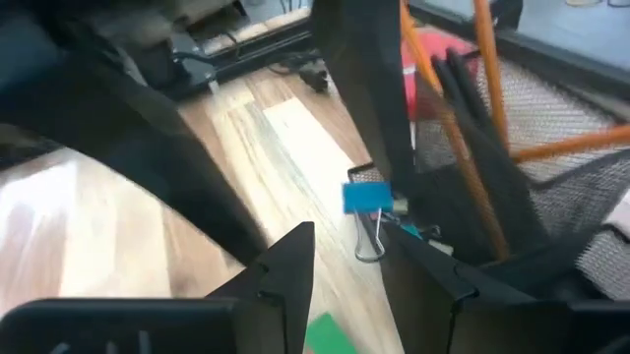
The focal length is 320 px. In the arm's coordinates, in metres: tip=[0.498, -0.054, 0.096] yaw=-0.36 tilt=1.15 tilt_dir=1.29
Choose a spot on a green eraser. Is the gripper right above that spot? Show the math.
Green eraser: pixel (327, 339)
Where the gripper would land: (347, 233)
Error right in the picture: about -0.022 m
Error up in the picture: about 0.000 m
Picture right, in the arm's axes = (cos(yaw), sin(yaw)) = (cos(-0.36), sin(-0.36)) = (0.936, -0.352)
Picture up, in the arm's axes = (-sin(yaw), cos(yaw)) = (0.352, 0.936)
Move = error right * picture right + error up * picture up = -0.022 * (0.936, -0.352) + 0.000 * (0.352, 0.936) = (-0.021, 0.008) m
Target = tip + move = (0.498, -0.054) + (-0.021, 0.008) = (0.477, -0.046) m
Distance to move = sqrt((-0.021)^2 + 0.008^2) = 0.022 m
Lined up (within 0.02 m)? 0.022 >= 0.02, so no
